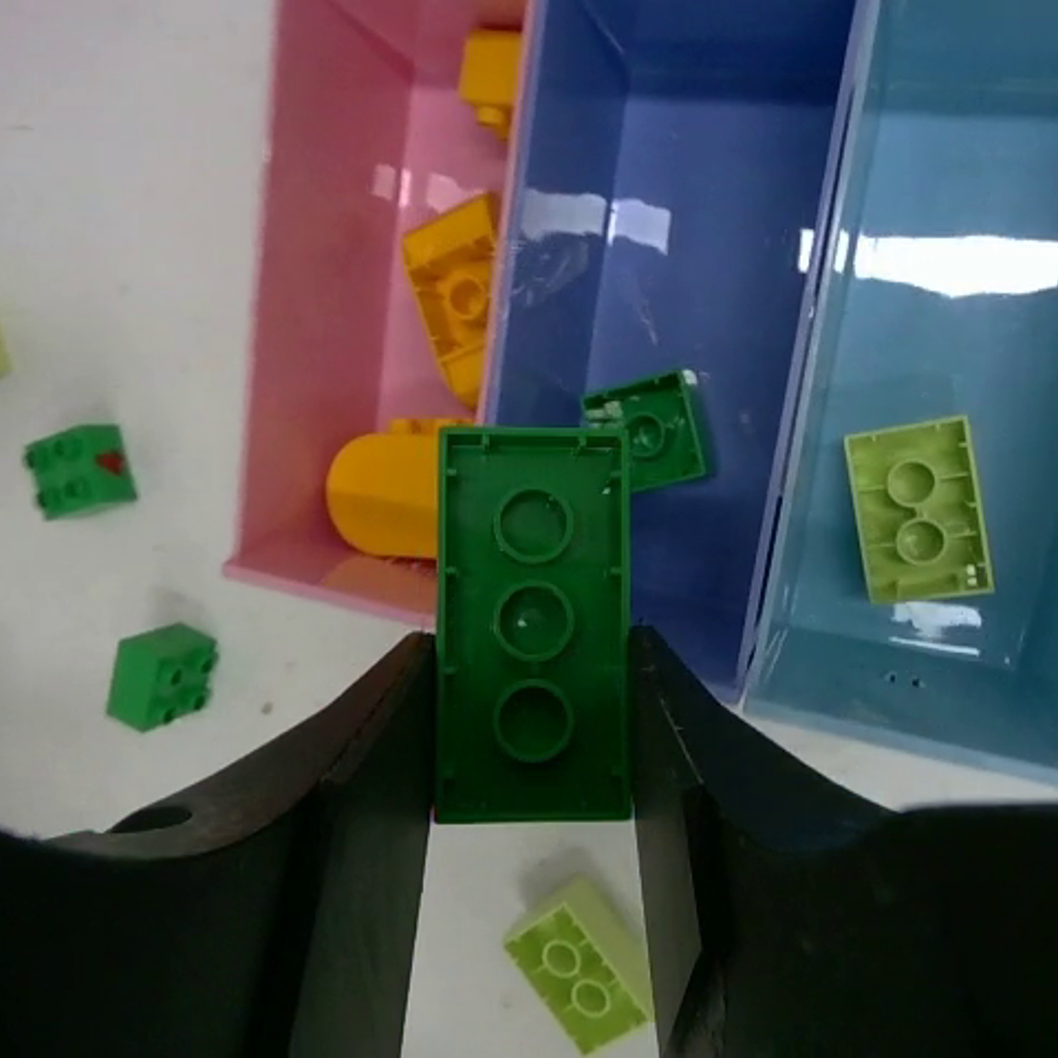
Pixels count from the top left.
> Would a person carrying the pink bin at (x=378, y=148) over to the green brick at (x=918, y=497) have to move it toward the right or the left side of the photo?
right
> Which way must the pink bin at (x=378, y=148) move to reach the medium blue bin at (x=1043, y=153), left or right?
right
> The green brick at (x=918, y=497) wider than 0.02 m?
yep
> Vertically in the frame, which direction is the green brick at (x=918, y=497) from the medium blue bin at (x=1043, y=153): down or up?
down
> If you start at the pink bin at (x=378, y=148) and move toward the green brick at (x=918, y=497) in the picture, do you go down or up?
down
